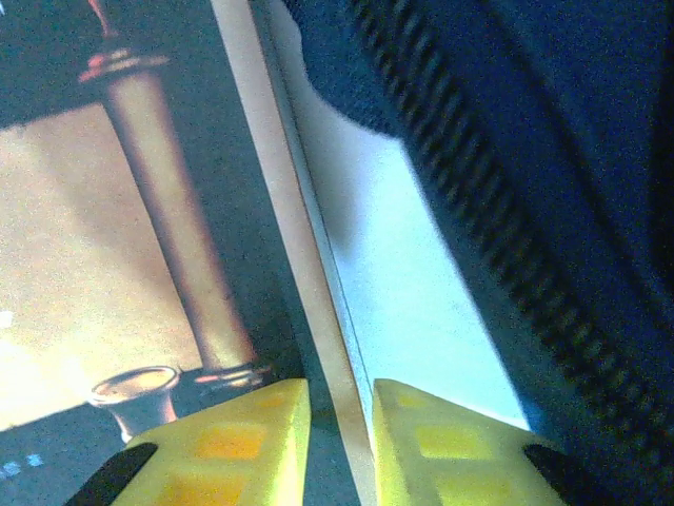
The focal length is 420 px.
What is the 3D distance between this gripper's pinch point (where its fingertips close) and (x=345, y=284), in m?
0.028

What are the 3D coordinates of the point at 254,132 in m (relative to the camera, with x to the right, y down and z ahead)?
(-0.016, -0.024, 0.081)

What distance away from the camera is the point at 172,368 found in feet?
0.319

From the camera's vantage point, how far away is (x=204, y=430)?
0.229 ft

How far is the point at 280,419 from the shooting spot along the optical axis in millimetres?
72

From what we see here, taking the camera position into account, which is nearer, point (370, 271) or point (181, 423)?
point (181, 423)

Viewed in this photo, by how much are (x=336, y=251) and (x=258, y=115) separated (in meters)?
0.037

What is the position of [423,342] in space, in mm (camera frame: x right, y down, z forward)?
(23, 23, 106)

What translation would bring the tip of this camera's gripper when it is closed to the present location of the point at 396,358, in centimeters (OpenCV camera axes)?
(1.5, -0.6, 1.4)

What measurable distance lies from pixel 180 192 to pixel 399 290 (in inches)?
2.16

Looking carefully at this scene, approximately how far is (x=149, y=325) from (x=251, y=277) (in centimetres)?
2.8

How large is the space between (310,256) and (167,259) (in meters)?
0.031

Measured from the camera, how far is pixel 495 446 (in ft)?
0.211

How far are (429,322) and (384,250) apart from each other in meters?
0.022

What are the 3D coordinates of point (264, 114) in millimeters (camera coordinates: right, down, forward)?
(-14, -27, 80)

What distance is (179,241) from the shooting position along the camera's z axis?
88 millimetres

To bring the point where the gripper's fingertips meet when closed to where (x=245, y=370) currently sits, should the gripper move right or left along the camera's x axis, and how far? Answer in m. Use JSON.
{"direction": "left", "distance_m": 0.022}

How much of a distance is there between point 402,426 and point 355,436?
3.0cm

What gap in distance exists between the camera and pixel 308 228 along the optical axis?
0.085 m

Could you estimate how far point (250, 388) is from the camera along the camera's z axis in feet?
0.316

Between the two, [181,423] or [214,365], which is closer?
[181,423]

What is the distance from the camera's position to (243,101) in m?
0.080

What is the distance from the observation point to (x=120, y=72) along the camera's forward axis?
0.079m
